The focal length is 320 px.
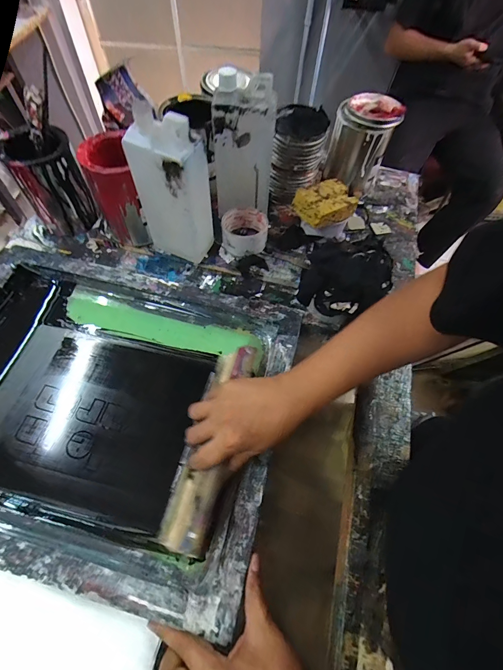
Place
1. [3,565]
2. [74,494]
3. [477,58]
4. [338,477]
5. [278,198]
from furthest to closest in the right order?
1. [477,58]
2. [278,198]
3. [338,477]
4. [74,494]
5. [3,565]

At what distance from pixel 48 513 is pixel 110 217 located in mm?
443

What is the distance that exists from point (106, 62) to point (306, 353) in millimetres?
2196

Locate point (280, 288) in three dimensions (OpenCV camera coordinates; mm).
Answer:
(51, -82, 567)

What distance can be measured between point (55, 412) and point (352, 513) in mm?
418

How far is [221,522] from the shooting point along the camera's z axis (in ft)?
1.252

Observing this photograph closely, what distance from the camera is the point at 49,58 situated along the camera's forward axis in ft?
5.269

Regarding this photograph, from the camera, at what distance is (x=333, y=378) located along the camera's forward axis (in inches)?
13.94

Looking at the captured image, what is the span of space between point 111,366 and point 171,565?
0.902 ft

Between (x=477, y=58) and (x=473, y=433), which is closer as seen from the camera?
(x=473, y=433)

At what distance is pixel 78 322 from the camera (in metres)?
0.510

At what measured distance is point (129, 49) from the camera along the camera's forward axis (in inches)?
69.13

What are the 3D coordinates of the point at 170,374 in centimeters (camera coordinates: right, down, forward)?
(-12.3, 6.1, 47.8)

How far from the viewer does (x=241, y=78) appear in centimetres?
61.6

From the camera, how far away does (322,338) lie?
528 mm

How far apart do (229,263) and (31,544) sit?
471 millimetres

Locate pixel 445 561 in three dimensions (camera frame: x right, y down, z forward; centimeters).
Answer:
(26.8, 31.4, 43.0)

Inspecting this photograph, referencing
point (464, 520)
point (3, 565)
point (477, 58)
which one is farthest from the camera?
point (477, 58)

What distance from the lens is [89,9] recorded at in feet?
5.269

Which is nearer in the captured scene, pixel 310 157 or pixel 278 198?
pixel 310 157

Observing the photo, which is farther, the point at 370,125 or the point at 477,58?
the point at 477,58

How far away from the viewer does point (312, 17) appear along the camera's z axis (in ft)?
4.397

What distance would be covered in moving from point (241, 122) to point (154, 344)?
35.8cm
